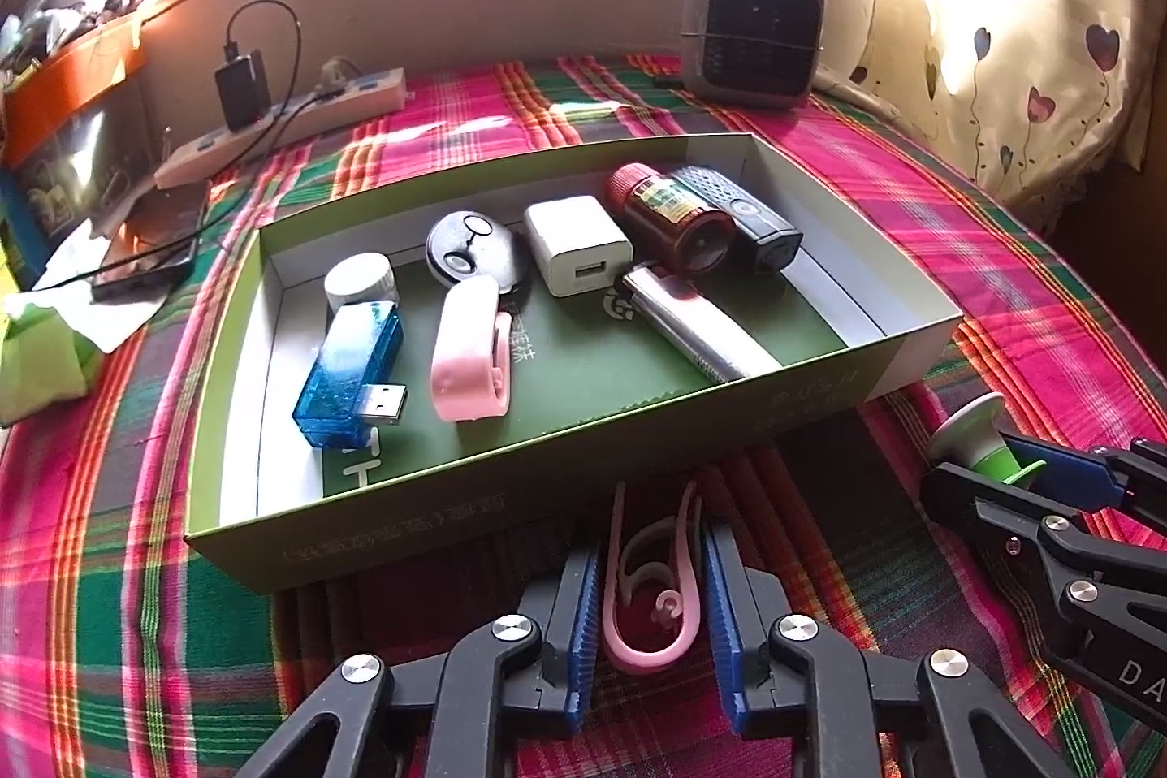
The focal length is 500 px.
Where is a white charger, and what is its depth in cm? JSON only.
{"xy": [579, 248], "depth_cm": 16.9}
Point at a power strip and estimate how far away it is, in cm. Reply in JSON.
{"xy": [372, 95], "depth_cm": 30.5}
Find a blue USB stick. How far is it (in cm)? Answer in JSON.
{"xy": [345, 395], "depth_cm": 12.7}
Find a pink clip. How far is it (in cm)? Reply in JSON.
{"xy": [471, 352], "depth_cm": 12.9}
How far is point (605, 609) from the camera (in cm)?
10.4
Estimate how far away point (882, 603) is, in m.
0.120
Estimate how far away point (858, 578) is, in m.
0.125
